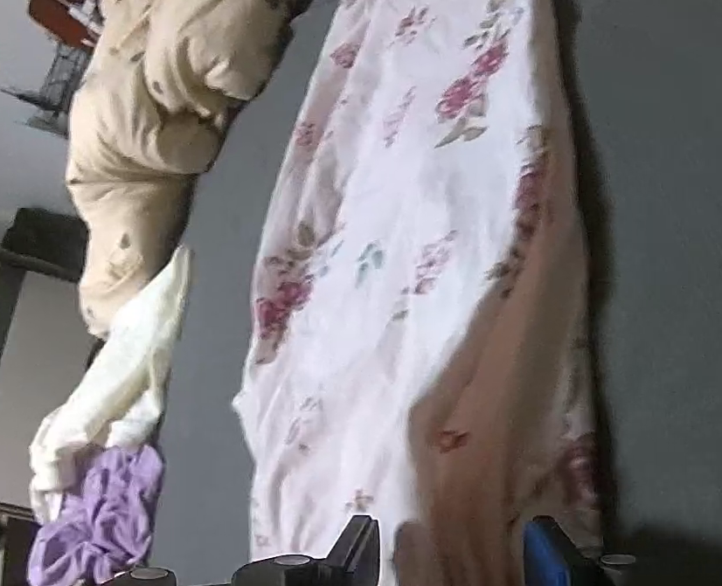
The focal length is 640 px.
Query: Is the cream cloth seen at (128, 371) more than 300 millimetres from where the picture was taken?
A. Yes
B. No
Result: A
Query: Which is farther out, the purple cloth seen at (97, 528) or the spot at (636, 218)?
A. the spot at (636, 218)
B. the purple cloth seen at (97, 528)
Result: B
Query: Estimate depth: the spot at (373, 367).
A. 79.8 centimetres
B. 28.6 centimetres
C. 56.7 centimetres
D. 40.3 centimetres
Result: B
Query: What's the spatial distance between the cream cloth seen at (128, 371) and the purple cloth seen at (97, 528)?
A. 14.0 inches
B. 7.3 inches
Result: B
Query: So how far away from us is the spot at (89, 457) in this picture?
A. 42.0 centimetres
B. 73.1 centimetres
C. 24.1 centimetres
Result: B
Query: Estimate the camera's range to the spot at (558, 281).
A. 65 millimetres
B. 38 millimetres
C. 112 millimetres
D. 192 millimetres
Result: D
